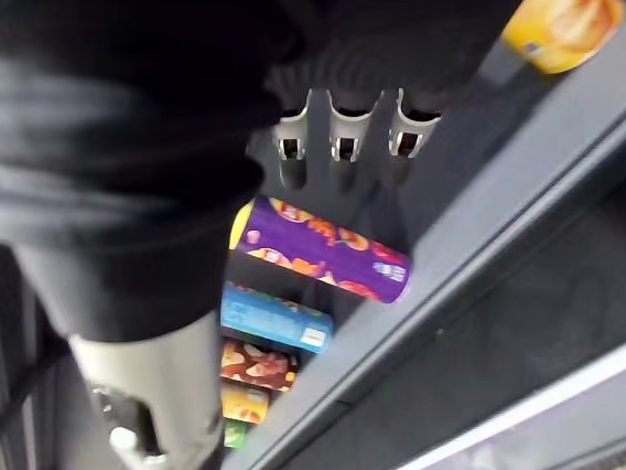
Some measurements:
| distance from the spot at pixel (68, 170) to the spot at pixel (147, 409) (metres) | 0.060 |
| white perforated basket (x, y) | No white perforated basket in this image |
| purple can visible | Yes |
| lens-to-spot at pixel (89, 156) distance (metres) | 0.043 |
